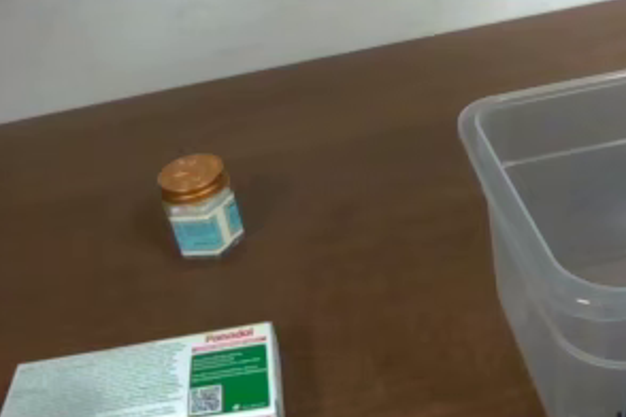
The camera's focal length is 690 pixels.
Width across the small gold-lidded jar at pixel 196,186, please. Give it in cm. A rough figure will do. The physical width of the small gold-lidded jar at pixel 196,186 comes out to 4 centimeters.
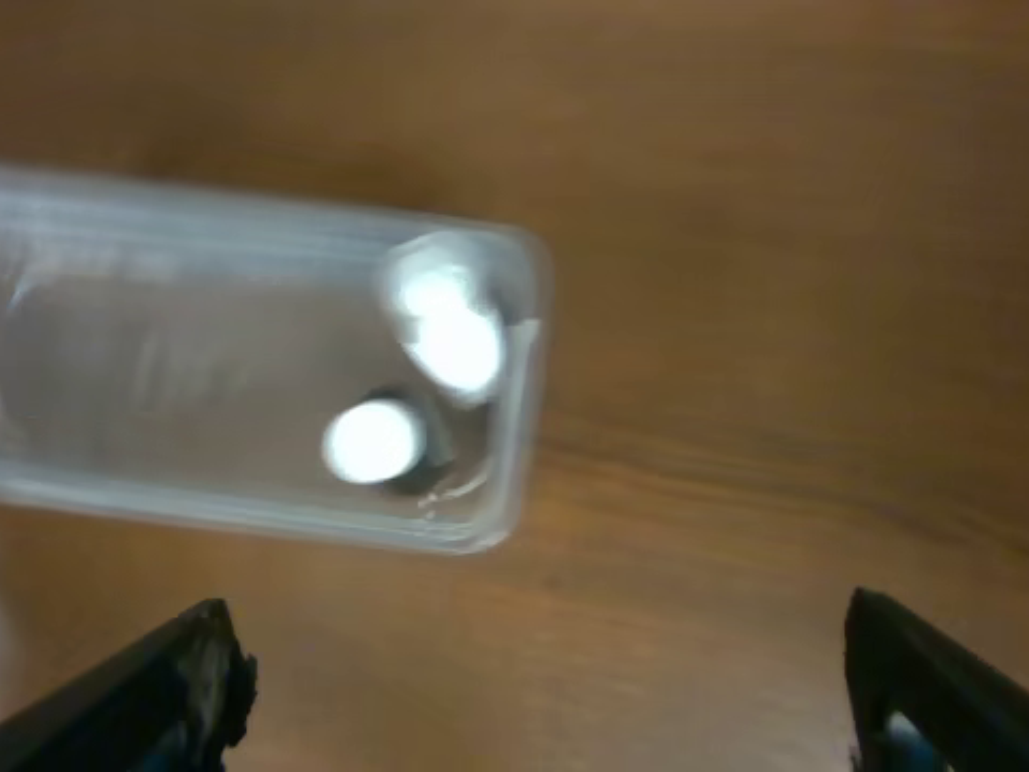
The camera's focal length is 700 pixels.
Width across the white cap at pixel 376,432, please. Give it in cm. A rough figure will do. The physical width of the white cap at pixel 376,432 comes out to 4 centimeters.
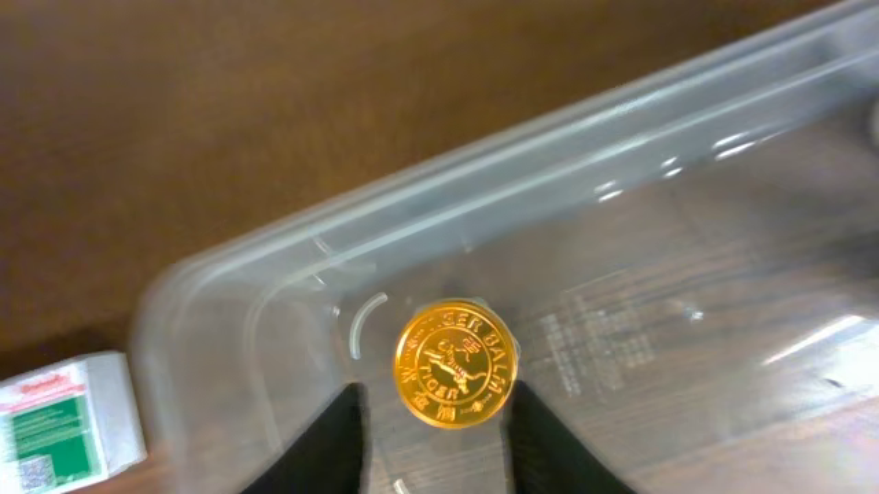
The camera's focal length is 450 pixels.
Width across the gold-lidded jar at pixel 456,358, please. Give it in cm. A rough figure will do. The physical width of the gold-lidded jar at pixel 456,358 comes out to 4 centimeters.
